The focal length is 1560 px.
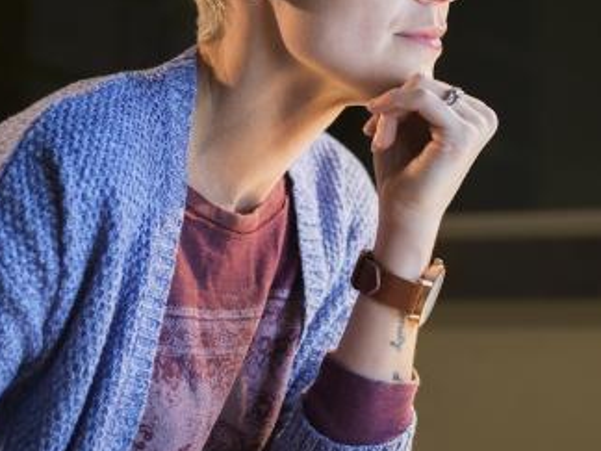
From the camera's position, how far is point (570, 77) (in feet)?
8.69

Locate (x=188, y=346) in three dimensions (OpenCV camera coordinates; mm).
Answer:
(-94, 101, 1317)

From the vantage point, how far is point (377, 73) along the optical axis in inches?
51.5

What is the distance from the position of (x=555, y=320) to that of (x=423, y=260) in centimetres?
104

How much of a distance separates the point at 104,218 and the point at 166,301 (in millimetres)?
117

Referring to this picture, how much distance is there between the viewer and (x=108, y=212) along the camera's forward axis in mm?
1156

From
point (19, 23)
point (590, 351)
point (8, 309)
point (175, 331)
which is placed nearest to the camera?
point (8, 309)

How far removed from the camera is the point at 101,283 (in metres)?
1.15

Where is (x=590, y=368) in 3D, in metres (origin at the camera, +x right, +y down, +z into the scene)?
(0.43, 0.21, 2.28)

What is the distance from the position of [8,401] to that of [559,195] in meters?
1.58

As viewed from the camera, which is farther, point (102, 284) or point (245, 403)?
point (245, 403)

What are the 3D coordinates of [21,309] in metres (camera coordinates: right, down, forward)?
(-0.19, 0.06, 1.08)

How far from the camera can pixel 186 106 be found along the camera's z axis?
128 centimetres

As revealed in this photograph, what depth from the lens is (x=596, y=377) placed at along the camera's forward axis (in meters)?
2.27

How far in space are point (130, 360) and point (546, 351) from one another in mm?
1233

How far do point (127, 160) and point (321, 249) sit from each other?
29 centimetres

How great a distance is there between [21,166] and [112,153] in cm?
8

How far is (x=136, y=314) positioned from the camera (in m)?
1.19

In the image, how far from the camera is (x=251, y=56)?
4.48 ft

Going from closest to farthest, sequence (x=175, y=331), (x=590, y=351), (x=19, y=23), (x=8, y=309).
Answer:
(x=8, y=309)
(x=175, y=331)
(x=590, y=351)
(x=19, y=23)

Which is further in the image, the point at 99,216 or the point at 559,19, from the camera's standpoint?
the point at 559,19

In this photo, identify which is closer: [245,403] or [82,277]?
[82,277]

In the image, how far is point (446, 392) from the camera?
237 centimetres
